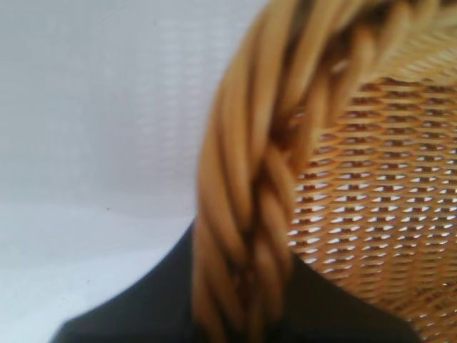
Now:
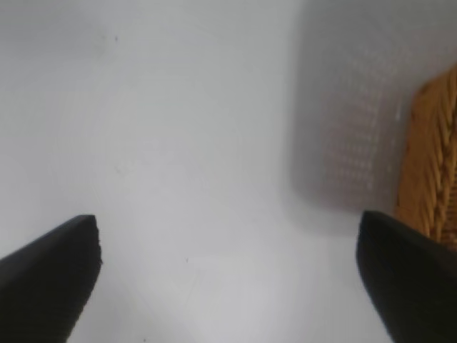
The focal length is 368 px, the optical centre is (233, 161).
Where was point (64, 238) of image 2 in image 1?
on the gripper
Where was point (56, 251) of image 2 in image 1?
on the gripper
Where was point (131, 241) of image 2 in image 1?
out of view
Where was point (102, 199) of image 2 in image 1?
out of view
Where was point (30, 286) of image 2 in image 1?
on the gripper
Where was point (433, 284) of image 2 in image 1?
on the gripper
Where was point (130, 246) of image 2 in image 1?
out of view
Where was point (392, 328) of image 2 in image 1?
on the gripper
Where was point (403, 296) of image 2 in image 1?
on the gripper
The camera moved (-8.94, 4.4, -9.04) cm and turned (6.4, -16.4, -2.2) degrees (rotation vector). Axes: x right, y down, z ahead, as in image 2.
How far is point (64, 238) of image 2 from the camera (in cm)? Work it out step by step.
Same point in image 1: it moves with the camera, so can't triangulate
Estimated depth ≈ 10.1 cm
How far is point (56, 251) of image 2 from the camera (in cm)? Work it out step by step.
Same point in image 1: it moves with the camera, so can't triangulate
Estimated depth ≈ 9.6 cm
